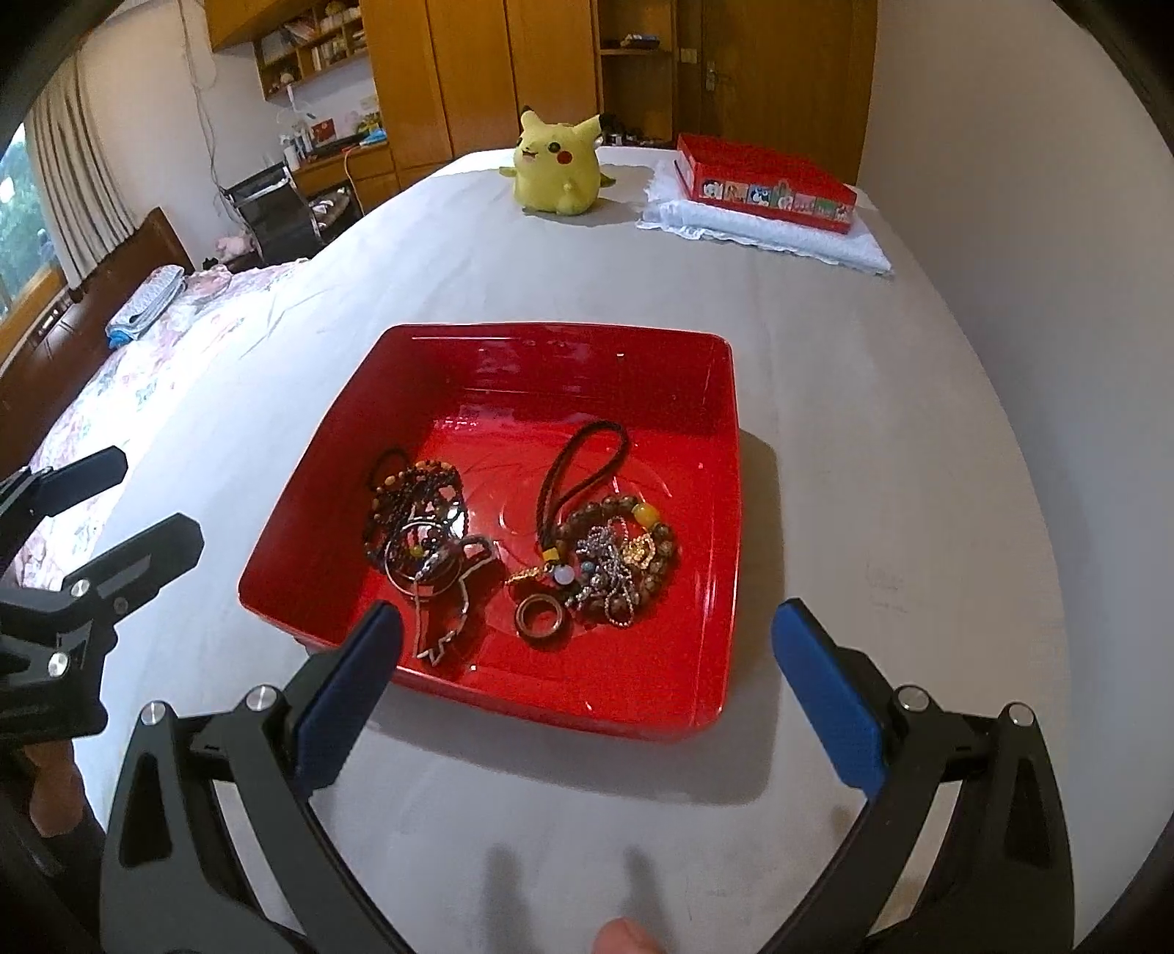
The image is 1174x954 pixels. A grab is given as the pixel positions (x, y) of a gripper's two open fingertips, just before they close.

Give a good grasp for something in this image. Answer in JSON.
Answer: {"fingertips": [[686, 434], [762, 440]]}

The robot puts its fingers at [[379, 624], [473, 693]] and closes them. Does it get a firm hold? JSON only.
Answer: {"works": false, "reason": "misses"}

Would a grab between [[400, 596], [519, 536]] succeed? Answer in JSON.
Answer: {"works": true}

